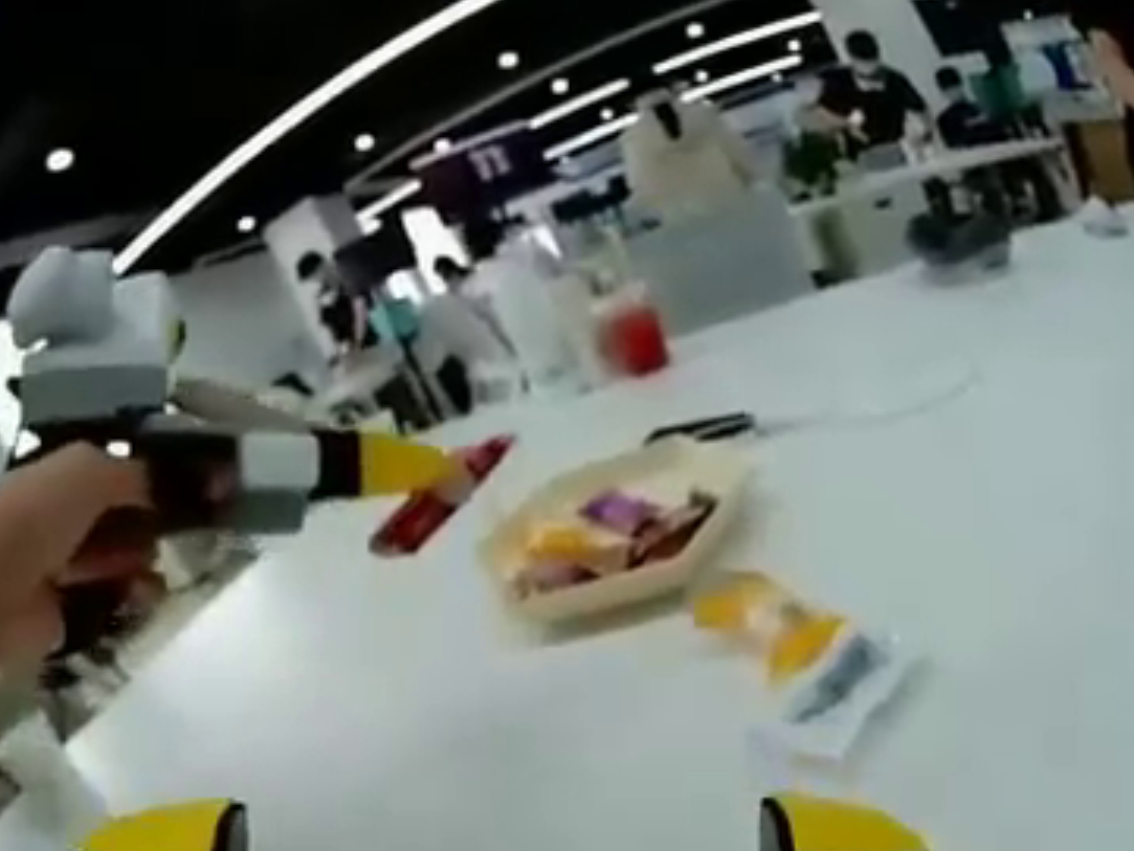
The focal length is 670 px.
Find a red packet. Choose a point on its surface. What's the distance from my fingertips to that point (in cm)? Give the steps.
Where the fingertips would meet: at (561, 768), depth ≈ 12.8 cm
Red packet: at (425, 510), depth ≈ 29.2 cm
Ahead = object depth - fingertip depth = 29.2 - 12.8 = 16.4 cm
Right of the fingertips ≈ -4.7 cm
Down from the fingertips ≈ -4.9 cm
Distance = sqrt(ahead^2 + right^2 + down^2) = sqrt(16.4^2 + (-4.7)^2 + (-4.9)^2) = 17.7 cm
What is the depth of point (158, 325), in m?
0.230
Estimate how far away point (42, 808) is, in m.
0.448
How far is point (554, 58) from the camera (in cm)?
460.8
